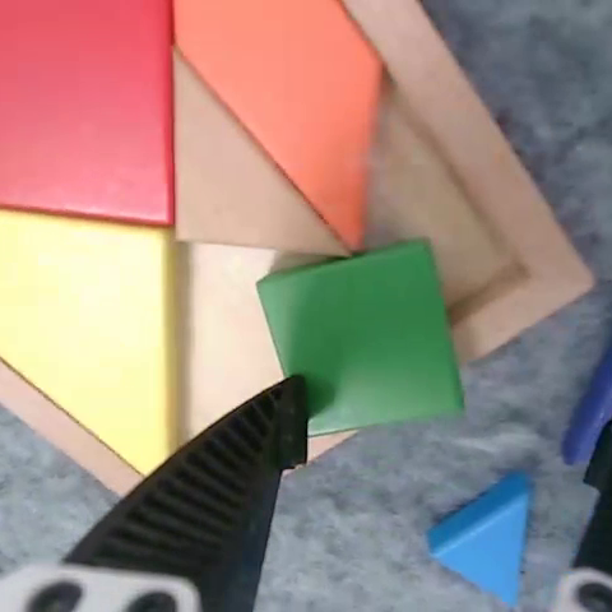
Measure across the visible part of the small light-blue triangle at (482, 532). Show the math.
True size ≈ 2.4 cm
Opposite edges: (434, 525), (526, 539)
Apparent size = √((526 - 434)² + (539 - 525)²) = 93 px
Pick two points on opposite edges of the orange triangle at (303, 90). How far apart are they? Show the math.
True size ≈ 2.5 cm
Opposite edges: (251, 136), (364, 38)
Apparent size = √((364 - 251)² + (136 - 38)²) = 150 px
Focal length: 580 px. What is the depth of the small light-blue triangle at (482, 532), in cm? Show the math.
Distance from the camera = focal length · true size / apparent size = 580 · 2.4 / 93 = 15.0 cm
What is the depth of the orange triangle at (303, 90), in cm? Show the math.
Distance from the camera = focal length · true size / apparent size = 580 · 2.5 / 150 = 9.7 cm
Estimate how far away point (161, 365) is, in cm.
13.1
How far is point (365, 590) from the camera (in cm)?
17.5
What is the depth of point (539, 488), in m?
0.153
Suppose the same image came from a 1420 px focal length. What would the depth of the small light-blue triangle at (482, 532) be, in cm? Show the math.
Distance from the camera = focal length · true size / apparent size = 1420 · 2.4 / 93 = 36.6 cm
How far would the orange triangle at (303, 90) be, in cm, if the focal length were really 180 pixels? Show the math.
Distance from the camera = focal length · true size / apparent size = 180 · 2.5 / 150 = 3.0 cm
